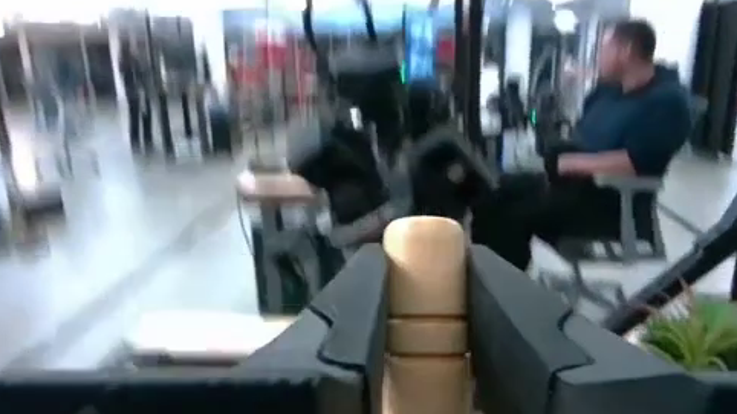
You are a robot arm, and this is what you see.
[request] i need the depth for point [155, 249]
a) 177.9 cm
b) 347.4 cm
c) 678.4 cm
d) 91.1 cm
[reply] b
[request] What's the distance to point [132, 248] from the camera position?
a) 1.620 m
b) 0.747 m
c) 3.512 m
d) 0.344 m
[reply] c
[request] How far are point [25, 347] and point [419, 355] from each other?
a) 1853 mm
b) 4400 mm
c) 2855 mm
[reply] c
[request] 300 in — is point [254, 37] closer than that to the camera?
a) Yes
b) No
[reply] a
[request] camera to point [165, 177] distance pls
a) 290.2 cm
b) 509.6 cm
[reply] b
